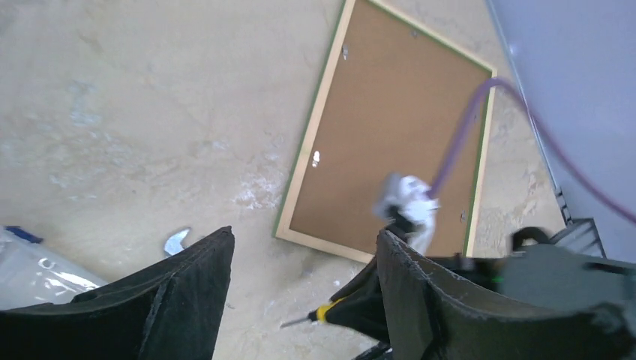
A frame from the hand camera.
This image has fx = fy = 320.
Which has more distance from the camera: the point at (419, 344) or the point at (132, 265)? the point at (132, 265)
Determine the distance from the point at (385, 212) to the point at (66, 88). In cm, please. roughly 39.9 centimetres
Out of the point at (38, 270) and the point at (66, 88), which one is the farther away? The point at (66, 88) lies farther out.
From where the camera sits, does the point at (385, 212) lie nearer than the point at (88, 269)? yep
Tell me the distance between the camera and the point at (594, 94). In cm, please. Roughly 62.1 centimetres.
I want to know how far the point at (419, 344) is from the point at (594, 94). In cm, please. I'd say 76.7 centimetres.
